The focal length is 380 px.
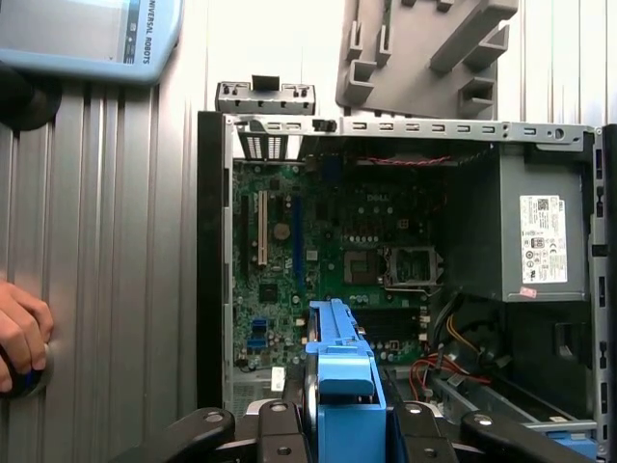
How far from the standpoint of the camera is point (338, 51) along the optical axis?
48.6 cm

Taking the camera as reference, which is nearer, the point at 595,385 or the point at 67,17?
the point at 595,385

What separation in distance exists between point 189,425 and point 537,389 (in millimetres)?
449

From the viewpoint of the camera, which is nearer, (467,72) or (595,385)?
(595,385)

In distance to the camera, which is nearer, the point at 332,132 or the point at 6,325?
the point at 332,132

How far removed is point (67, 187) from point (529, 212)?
19.71 inches

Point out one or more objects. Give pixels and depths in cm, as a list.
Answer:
- motherboard (319,241): 46.0 cm

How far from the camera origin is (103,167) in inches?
17.97

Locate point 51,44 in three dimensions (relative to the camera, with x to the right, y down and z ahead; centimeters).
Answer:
(-29.1, -21.7, 42.7)

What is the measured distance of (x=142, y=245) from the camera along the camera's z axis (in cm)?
45.8

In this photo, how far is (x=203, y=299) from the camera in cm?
29.3

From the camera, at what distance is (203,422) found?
101 millimetres

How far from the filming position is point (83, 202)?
1.488 feet

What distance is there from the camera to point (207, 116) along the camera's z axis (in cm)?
29.8

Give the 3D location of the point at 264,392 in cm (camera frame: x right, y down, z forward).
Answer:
(-5.1, 18.0, 44.0)

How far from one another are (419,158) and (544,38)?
357mm

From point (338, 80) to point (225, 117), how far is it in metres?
0.23

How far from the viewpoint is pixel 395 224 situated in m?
0.47
